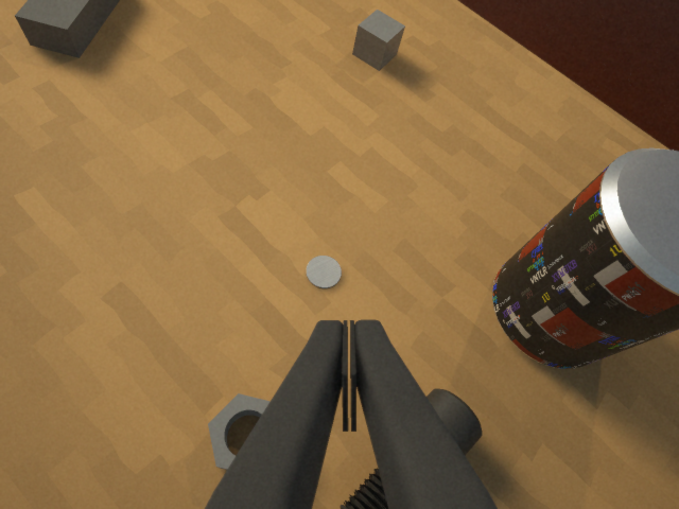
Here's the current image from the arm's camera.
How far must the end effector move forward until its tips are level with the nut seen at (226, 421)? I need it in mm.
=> Around 36 mm to go.
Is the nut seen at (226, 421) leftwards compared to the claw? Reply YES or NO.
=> YES
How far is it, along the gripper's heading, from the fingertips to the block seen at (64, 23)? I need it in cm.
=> Roughly 16.8 cm.
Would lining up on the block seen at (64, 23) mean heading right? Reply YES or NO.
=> NO
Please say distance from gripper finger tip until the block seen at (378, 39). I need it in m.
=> roughly 0.254 m
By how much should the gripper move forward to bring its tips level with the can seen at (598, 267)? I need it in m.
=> I'd say 0.032 m.
